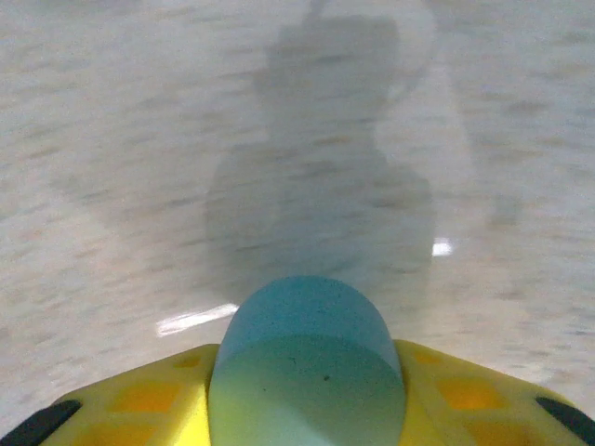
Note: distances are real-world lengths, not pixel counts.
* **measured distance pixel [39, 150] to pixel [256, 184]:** 0.056 m
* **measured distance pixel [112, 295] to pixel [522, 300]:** 0.117 m
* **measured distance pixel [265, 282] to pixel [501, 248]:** 0.063 m
